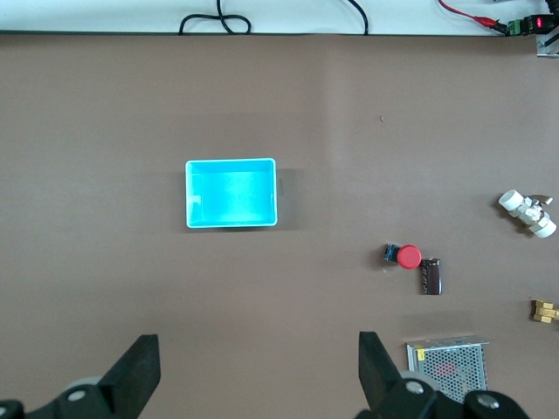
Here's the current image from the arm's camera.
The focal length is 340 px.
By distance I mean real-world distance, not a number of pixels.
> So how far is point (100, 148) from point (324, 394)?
59.8 cm
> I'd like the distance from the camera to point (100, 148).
61.0 cm
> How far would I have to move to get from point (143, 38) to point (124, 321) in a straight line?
51.6 cm
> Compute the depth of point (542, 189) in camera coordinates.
61.4 cm
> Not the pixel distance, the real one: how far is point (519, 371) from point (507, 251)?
21.4 cm
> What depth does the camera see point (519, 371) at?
60.0 cm
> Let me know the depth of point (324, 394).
59.6 cm
